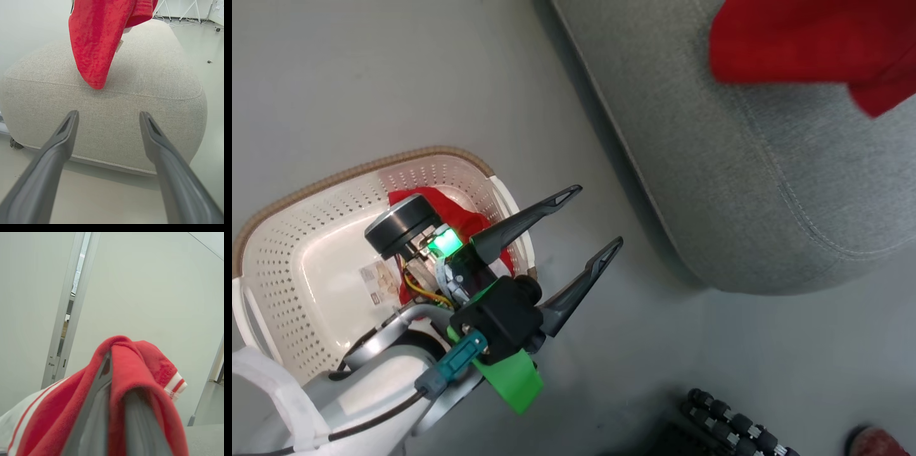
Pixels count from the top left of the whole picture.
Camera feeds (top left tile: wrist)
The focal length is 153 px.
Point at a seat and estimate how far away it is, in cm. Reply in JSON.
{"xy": [103, 125], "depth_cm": 34.4}
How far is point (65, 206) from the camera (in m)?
0.437
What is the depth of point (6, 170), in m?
0.525
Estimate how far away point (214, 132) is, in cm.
65.4
